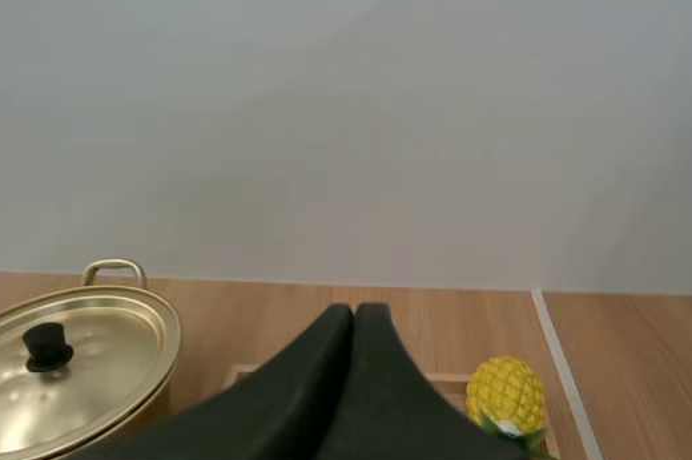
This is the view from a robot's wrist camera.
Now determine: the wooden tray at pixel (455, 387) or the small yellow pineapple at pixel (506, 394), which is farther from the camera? the wooden tray
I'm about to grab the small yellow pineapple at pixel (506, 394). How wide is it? approx. 6 centimetres
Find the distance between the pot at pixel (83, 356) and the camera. approx. 37 centimetres
